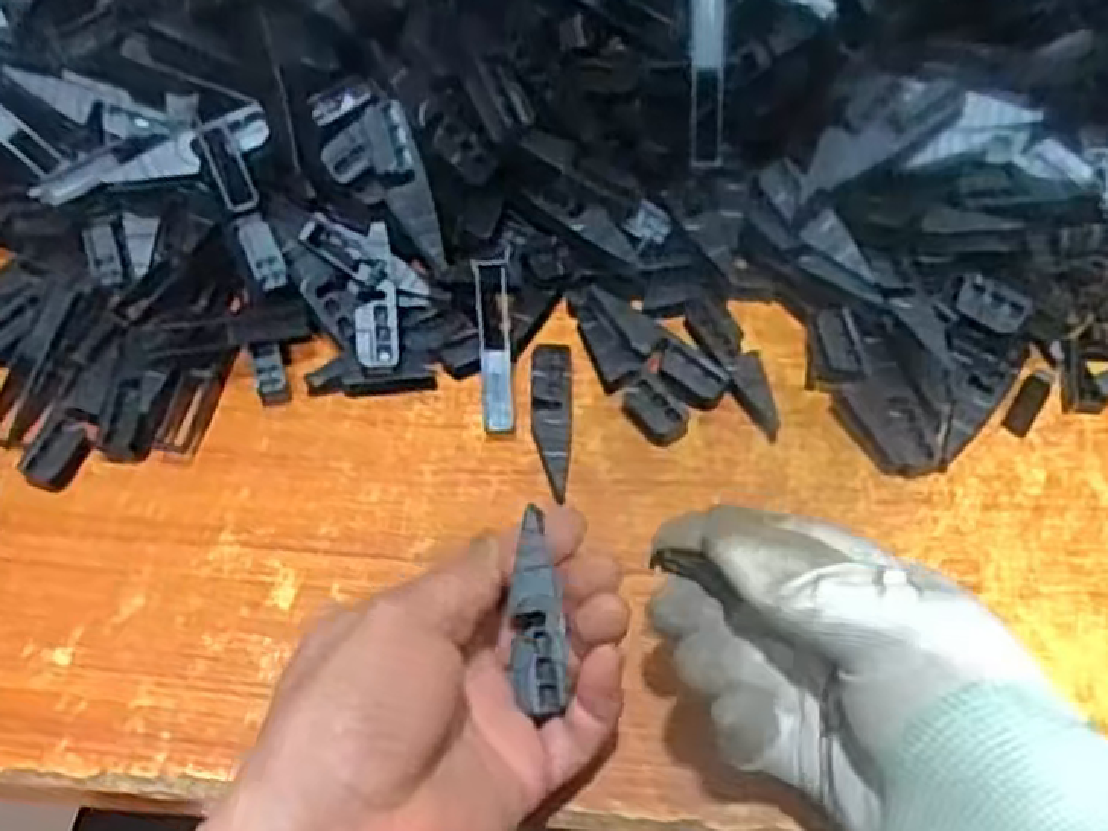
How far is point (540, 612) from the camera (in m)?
0.357
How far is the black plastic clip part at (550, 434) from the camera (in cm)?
43.6
